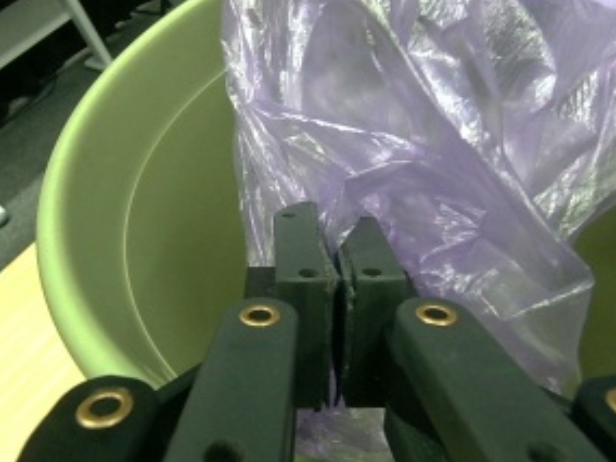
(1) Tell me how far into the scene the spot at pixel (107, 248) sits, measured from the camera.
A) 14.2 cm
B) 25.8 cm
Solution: A) 14.2 cm
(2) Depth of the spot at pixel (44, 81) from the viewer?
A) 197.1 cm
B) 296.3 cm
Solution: A) 197.1 cm
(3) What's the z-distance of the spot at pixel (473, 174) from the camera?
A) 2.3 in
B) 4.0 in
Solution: B) 4.0 in
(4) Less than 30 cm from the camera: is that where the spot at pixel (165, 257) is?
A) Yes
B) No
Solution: A) Yes
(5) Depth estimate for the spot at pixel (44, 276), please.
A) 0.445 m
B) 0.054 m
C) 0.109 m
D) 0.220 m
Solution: C) 0.109 m
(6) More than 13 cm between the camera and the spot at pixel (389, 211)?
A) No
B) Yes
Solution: A) No
